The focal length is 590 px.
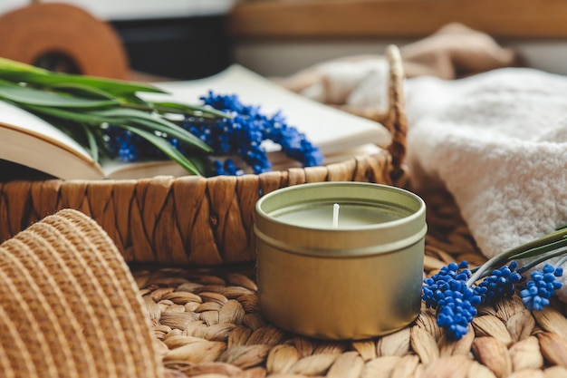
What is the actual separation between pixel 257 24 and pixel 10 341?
1.50 metres

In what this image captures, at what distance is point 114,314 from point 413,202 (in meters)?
0.21

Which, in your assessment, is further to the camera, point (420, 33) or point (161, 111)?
point (420, 33)

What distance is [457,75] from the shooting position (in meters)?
1.02

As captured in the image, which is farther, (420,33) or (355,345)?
(420,33)

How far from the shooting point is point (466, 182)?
56 cm

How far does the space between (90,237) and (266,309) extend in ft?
0.42

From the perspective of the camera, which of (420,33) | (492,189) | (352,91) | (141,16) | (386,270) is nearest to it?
(386,270)

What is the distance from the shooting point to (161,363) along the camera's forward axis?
0.34m

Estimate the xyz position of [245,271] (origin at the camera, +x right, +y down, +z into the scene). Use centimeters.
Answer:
(-3, 7, 51)

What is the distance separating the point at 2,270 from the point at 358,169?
301 mm

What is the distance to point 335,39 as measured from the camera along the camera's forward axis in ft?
4.91

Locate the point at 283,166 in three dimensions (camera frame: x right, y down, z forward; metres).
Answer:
(0.00, -0.02, 0.57)

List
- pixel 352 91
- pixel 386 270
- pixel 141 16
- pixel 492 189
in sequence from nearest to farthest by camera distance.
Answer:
pixel 386 270
pixel 492 189
pixel 352 91
pixel 141 16

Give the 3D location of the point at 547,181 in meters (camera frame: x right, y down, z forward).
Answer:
(0.22, -0.01, 0.48)

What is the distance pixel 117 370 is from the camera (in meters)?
0.32

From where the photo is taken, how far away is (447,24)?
3.90ft

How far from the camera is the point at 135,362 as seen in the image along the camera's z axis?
324 millimetres

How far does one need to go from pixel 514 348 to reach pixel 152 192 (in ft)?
0.96

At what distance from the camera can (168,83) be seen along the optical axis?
101 cm

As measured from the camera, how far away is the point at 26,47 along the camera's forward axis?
107cm

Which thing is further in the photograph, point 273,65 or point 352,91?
point 273,65

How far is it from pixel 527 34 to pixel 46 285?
0.97m
